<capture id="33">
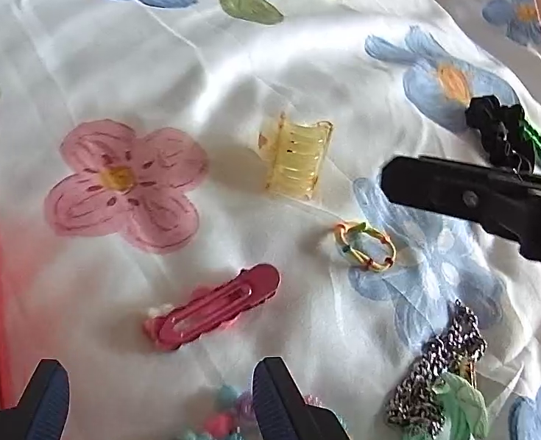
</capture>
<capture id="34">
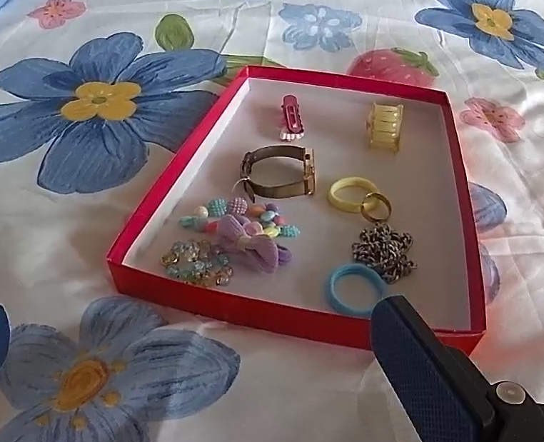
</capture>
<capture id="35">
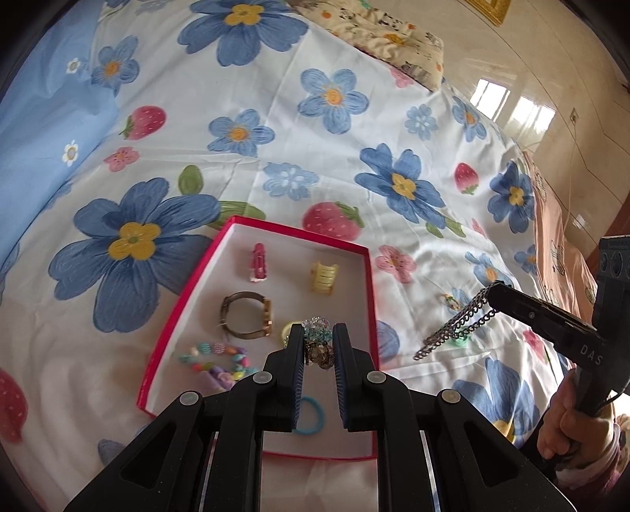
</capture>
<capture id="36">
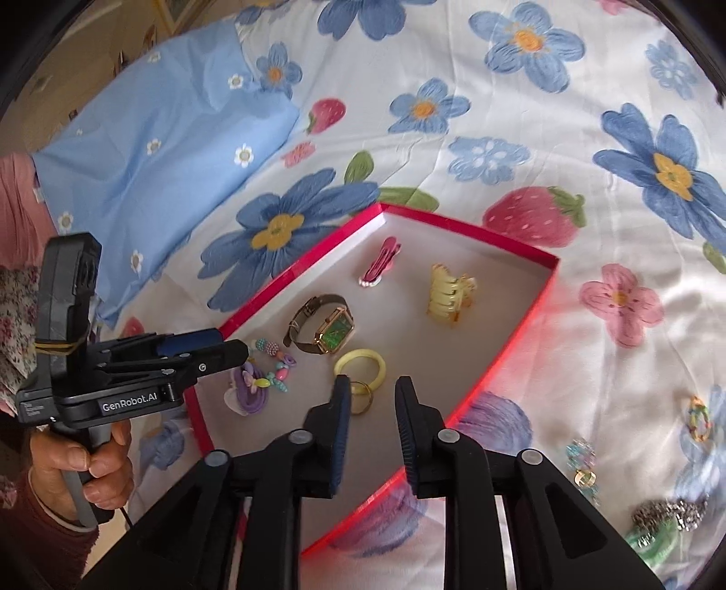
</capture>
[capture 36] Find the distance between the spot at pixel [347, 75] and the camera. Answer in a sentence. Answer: It's about 411 millimetres away.
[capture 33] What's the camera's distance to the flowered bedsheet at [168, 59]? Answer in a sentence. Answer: That's 256 millimetres.
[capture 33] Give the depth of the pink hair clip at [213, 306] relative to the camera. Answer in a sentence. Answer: It's about 181 millimetres away.
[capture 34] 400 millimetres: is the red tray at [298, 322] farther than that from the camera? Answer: no
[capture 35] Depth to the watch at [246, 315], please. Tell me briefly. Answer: Looks like 263 millimetres.
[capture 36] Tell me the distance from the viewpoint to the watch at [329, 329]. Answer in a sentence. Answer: Its depth is about 213 millimetres.
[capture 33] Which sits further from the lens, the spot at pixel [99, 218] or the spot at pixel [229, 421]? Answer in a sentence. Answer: The spot at pixel [99, 218] is deeper.
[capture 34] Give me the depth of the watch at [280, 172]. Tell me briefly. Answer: Looks like 350 millimetres.
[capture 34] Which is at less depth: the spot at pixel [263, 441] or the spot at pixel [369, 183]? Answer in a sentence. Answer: The spot at pixel [263, 441] is nearer the lens.
